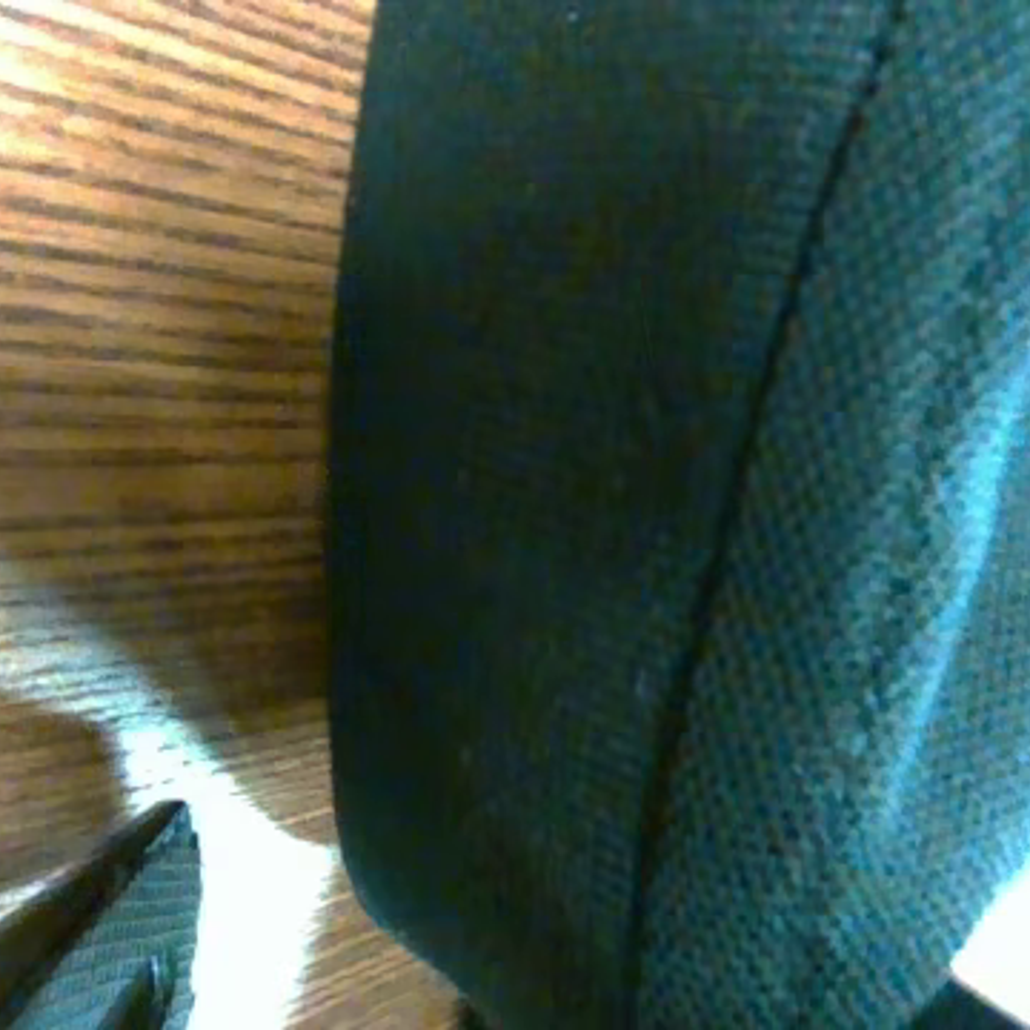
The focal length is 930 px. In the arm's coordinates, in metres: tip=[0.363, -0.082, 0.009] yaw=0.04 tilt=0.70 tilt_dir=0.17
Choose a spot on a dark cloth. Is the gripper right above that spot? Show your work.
Dark cloth: pixel (816, 287)
Spot straight below the gripper: (319, 734)
Offset right in the image ≈ 0.005 m
Offset up in the image ≈ 0.059 m
Image right, in the arm's axes = (cos(yaw), sin(yaw)) = (cos(0.04), sin(0.04)) = (0.999, 0.040)
Image up, in the arm's axes = (-sin(yaw), cos(yaw)) = (-0.040, 0.999)
Move = offset right × image right + offset up × image up = 0.005 × (0.999, 0.040) + 0.059 × (-0.040, 0.999) = (0.003, 0.059) m
Target = tip + move = (0.363, -0.082) + (0.003, 0.059) = (0.366, -0.023) m
Distance to move = √(0.003² + 0.059²) = 0.059 m
Lined up (within 0.02 m)? 0.059 ≥ 0.02, so no
